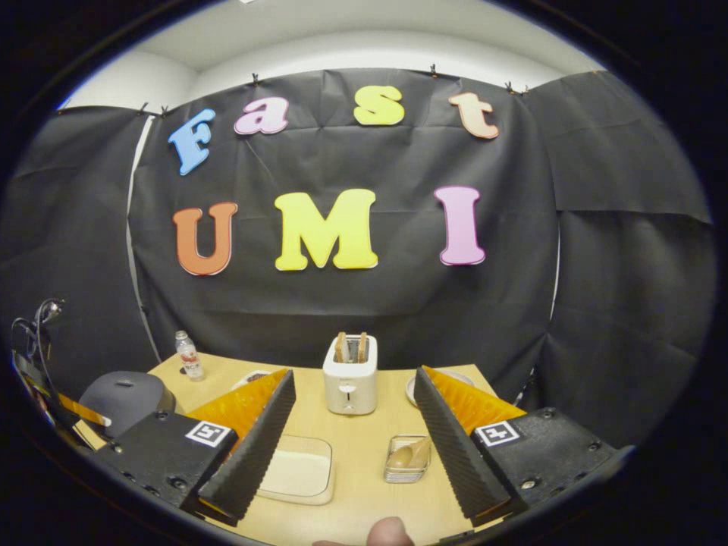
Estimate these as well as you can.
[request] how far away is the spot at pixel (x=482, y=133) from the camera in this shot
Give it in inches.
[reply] 28.8
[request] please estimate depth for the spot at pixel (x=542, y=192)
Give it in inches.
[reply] 28.8
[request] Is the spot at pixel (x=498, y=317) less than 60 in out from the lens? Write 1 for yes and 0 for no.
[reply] 1
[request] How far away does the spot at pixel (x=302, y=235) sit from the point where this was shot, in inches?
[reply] 31.3
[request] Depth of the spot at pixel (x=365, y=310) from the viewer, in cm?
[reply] 79.7
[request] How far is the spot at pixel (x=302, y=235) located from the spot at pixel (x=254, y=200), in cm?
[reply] 24.3
